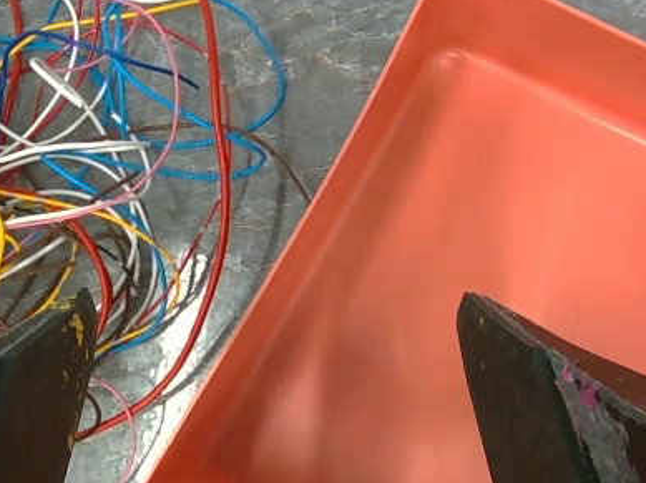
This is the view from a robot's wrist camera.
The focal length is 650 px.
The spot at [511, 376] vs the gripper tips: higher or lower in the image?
lower
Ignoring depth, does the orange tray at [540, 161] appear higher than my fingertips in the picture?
yes
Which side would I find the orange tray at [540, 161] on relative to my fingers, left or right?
right
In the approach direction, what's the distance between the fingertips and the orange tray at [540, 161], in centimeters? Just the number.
9.5
